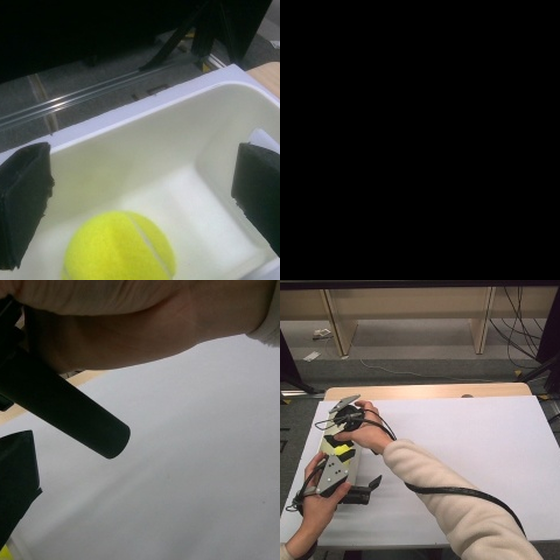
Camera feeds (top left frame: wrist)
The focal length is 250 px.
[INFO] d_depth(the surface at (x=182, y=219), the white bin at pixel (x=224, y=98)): 3.1 cm
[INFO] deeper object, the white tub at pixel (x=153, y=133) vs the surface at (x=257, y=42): The surface at (x=257, y=42)
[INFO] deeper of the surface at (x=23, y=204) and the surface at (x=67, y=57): The surface at (x=67, y=57)
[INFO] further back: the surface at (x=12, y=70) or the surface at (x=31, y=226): The surface at (x=12, y=70)
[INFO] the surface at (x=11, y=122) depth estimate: 105.2 cm
